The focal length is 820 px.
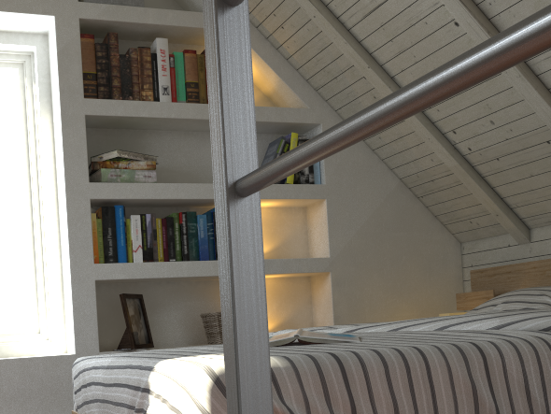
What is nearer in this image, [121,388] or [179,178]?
[121,388]

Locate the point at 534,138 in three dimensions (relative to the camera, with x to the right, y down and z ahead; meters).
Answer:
(0.93, -0.24, 3.04)

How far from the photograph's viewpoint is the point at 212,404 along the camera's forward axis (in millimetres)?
1406

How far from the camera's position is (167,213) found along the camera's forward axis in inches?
141

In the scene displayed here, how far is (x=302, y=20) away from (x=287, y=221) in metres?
0.89

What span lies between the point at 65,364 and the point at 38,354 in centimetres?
22

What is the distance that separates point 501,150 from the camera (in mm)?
3209

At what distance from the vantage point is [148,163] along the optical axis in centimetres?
339

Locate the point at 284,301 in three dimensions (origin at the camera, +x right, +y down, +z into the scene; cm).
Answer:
(4, 43, 373)

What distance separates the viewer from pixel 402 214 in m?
3.81

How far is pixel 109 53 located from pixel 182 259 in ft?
2.87

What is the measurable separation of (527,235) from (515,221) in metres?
0.08

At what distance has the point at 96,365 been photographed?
230 cm

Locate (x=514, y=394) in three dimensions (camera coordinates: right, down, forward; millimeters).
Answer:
(485, 379, 1645)

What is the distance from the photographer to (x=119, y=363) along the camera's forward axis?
206 centimetres

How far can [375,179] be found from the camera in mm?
3782

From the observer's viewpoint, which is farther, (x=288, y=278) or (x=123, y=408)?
(x=288, y=278)

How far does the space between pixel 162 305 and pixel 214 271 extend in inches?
11.6

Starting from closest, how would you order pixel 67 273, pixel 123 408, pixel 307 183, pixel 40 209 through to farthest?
pixel 123 408
pixel 67 273
pixel 40 209
pixel 307 183

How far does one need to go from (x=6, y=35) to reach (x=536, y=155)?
7.02 ft

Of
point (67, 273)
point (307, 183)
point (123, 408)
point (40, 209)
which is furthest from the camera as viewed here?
point (307, 183)

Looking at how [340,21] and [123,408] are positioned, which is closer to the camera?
[123,408]

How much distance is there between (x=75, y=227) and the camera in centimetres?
322
